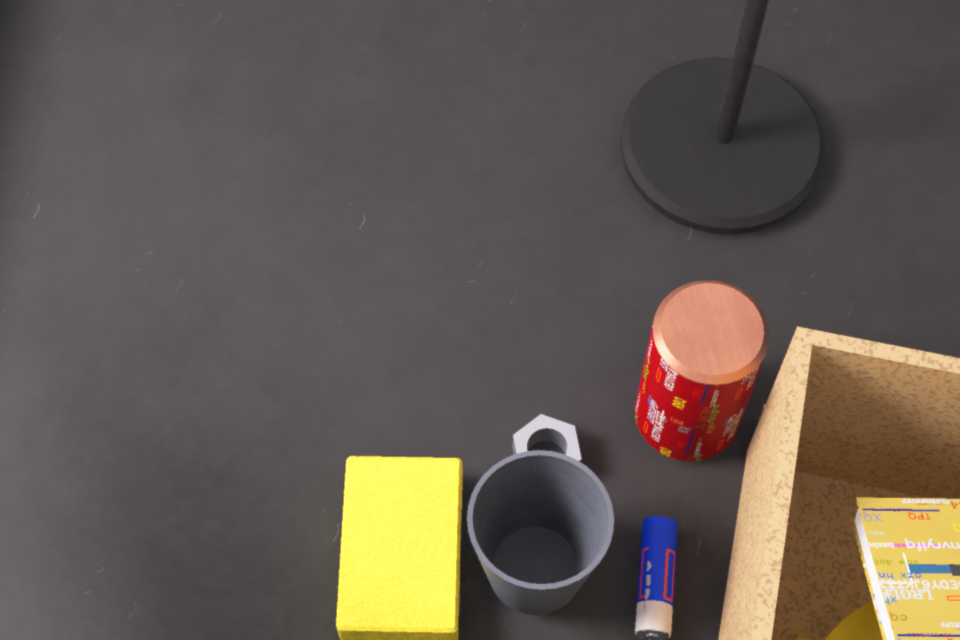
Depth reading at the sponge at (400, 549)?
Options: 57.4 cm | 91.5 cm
91.5 cm
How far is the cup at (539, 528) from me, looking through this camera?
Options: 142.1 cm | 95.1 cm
95.1 cm
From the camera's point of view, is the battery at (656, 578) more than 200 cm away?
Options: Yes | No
No
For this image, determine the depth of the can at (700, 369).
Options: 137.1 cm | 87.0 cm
87.0 cm
